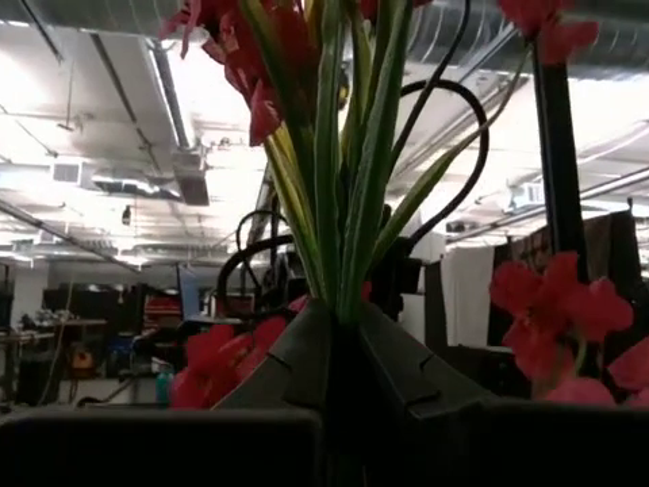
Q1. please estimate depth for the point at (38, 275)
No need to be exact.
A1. 488 centimeters

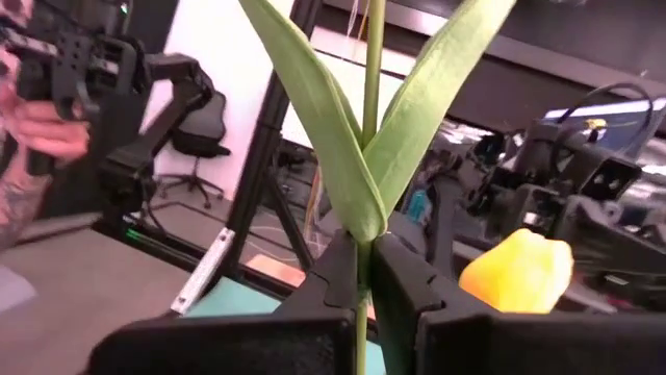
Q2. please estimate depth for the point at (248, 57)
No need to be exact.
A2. 317 centimeters

